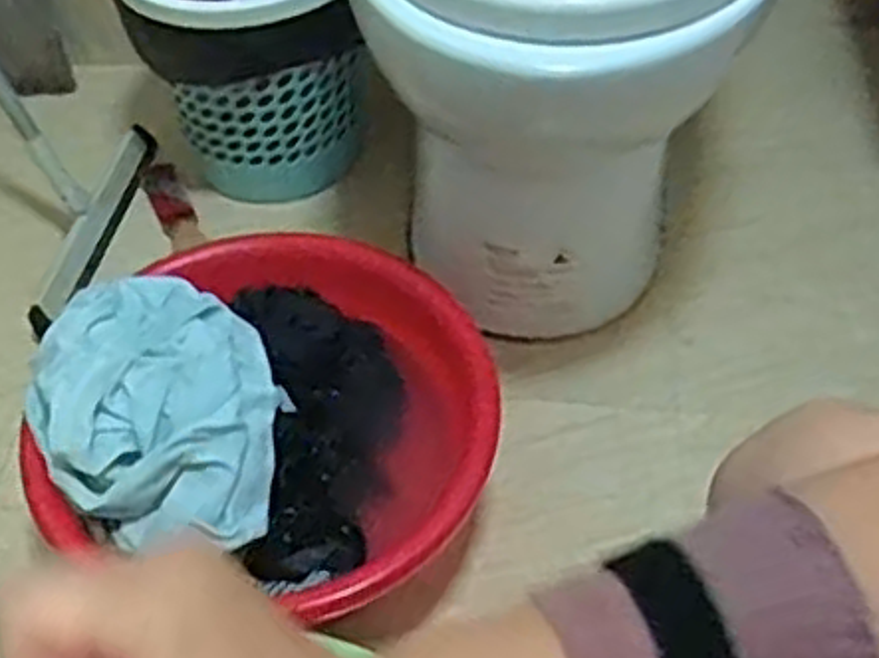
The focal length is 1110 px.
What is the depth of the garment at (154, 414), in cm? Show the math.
Edge pixels: (151, 275), (151, 548)
Actual size ≈ 20.8 cm
Size in pixels = 548 - 275 = 273 px
Distance = focal length × actual size / size in pixels = 1110 × 20.8 / 273 = 84.6 cm
